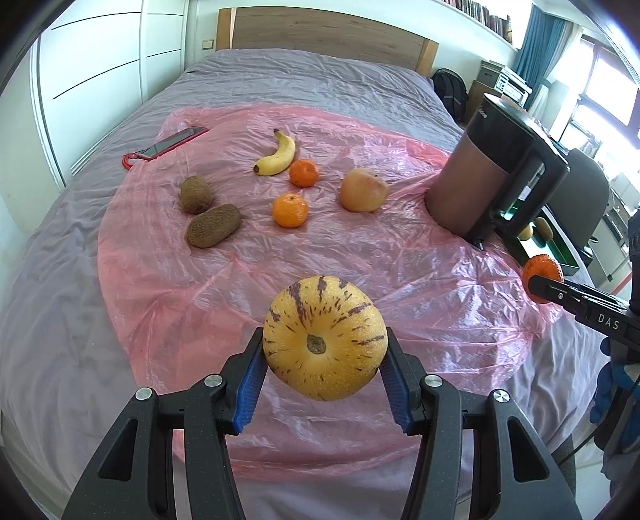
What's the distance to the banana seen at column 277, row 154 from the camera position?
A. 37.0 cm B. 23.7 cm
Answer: A.
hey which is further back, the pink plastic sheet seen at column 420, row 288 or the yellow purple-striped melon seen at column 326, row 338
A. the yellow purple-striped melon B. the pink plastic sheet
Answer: B.
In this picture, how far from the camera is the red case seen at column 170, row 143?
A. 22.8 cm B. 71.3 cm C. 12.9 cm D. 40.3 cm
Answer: D.
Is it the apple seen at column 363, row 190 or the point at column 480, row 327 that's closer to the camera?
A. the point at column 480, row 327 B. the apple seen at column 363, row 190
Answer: A.
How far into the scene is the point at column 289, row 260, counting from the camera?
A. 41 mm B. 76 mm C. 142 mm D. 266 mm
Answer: D.
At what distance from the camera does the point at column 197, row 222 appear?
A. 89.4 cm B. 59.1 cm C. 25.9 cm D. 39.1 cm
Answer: C.
